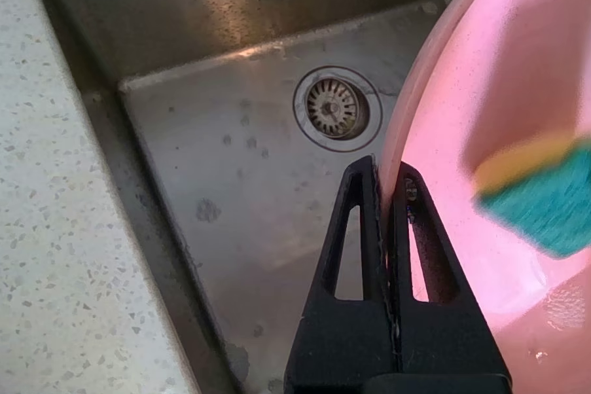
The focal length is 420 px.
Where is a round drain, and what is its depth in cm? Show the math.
Location: (338, 112)
Endpoints: (294, 109), (380, 109)
Apparent size = 380 - 294 = 86 px
True size ≈ 11.4 cm
Distance from the camera = focal length · true size / apparent size = 420 · 11.4 / 86 = 55.7 cm
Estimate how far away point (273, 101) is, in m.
0.513
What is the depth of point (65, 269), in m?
0.241
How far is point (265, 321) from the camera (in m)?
0.462
